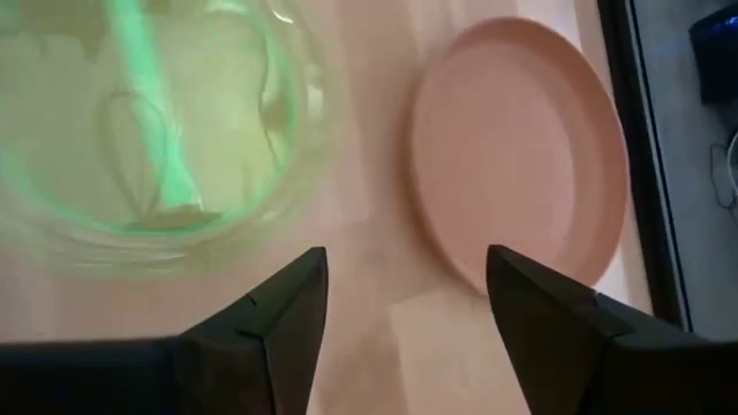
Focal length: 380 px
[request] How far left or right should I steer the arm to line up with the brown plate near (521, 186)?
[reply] right: 93mm
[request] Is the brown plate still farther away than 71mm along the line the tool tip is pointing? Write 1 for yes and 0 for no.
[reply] 1
